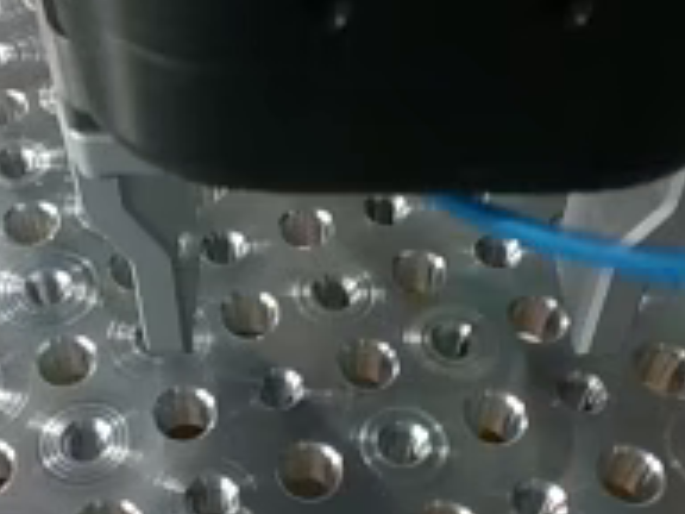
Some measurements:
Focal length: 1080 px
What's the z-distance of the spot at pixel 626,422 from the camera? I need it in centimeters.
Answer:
Somewhere near 15.9 cm.
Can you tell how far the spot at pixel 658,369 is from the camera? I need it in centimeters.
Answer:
Approximately 16.7 cm.
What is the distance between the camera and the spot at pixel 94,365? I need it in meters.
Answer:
Approximately 0.160 m.
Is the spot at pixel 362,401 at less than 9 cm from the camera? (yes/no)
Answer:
no
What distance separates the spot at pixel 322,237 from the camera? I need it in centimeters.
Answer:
Depth: 17.9 cm.
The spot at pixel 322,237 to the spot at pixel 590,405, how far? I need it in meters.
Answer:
It's about 0.050 m.
